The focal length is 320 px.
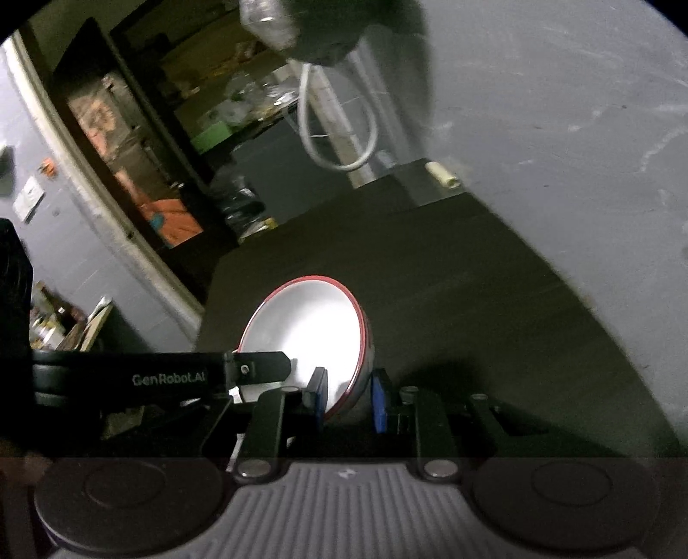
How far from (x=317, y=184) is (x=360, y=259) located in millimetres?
895

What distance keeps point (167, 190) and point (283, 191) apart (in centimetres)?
78.7

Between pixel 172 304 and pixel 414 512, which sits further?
pixel 172 304

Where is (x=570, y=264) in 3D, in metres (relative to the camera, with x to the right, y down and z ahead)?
(0.206, -0.030, 0.245)

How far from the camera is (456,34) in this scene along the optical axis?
21.6 centimetres

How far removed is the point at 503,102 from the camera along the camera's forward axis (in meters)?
0.22

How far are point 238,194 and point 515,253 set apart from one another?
1.73 meters

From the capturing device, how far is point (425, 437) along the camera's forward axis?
6.8 centimetres

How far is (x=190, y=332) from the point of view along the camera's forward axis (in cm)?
108.6

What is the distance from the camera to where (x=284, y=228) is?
0.64 meters

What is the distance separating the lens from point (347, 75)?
65.2cm

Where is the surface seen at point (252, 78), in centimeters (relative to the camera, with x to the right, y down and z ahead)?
(-59.8, -136.4, 160.0)

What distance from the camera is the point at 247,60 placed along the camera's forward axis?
1.49 meters

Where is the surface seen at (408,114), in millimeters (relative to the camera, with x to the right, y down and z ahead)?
(112, -340, 524)

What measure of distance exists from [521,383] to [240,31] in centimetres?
216.9

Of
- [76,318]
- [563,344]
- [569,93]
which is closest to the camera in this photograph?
[569,93]

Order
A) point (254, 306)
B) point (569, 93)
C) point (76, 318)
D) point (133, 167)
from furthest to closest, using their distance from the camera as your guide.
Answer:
1. point (133, 167)
2. point (76, 318)
3. point (254, 306)
4. point (569, 93)

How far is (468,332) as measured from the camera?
0.28m

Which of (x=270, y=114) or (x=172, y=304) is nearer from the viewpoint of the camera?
(x=172, y=304)

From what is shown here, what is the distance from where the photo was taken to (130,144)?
1278mm

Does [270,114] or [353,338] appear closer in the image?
[353,338]

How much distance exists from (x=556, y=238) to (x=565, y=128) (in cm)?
11.8

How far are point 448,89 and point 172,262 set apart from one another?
1048 millimetres
